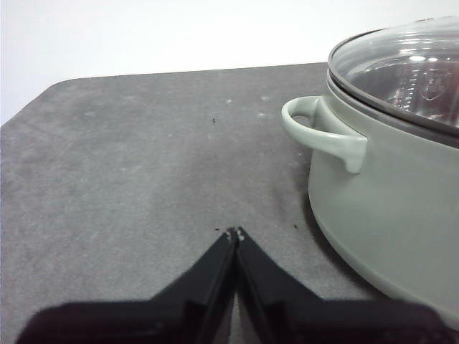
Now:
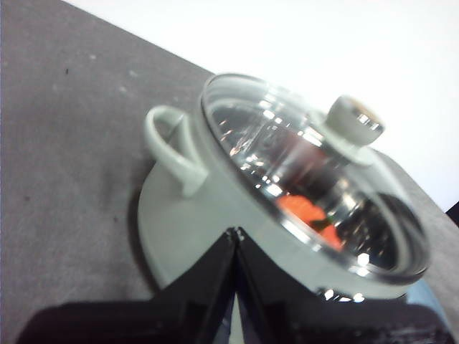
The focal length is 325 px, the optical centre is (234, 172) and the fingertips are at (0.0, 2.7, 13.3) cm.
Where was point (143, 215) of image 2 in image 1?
[318, 213]
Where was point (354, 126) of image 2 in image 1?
out of view
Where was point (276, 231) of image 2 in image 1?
out of view
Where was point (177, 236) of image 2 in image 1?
[362, 219]
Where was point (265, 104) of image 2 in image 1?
[408, 51]
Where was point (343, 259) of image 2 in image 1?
out of view
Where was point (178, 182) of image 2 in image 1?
[339, 159]
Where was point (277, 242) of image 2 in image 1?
out of view
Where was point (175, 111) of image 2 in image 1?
[308, 97]
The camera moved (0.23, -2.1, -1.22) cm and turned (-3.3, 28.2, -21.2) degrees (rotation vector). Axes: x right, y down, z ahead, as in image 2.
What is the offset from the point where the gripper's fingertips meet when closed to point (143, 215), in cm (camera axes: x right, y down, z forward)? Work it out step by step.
Same point in image 1: (318, 213)
Lens distortion: small
Without the rotation = (318, 213) rotated by (3.3, -28.2, 21.2) degrees = (141, 192)
Disparity in y = 192 − 215 = -23 px
Pixels from centre = 192 − 172 = 20 px
Depth = (focal length × move down − pixels from centre × move ahead) / disparity = (325 × (-2.1) − 20 × (-1.22)) / (-23) = (-682.5 − (-24.4)) / (-23) = -658.1 / (-23) = 28.6 cm
Right of the camera = (x − centre x) × depth / focal length = (143 − 234) × 28.6 / 325 = -8.0 cm
Down from the camera = (y − centre y) × depth / focal length = (215 − 172) × 28.6 / 325 = 3.8 cm
Offset = (right, down, depth) − fingertips = (-8.0, 3.8, 28.6) − (0.0, 2.7, 13.3) = (-8.0, 1.1, 15.3) cm
Between the fingers? no
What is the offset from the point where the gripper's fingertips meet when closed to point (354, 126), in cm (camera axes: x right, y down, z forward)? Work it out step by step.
Same point in image 1: out of view, so can't triangulate
Depth ≈ 25.2 cm
Right of the camera = (x − centre x) × depth / focal length = (354 − 234) × 25.2 / 325 = 9.3 cm
Down from the camera = (y − centre y) × depth / focal length = (126 − 172) × 25.2 / 325 = -3.6 cm
Offset = (right, down, depth) − fingertips = (9.3, -3.6, 25.2) − (0.0, 2.7, 13.3) = (9.3, -6.3, 11.9) cm
Between the fingers? no
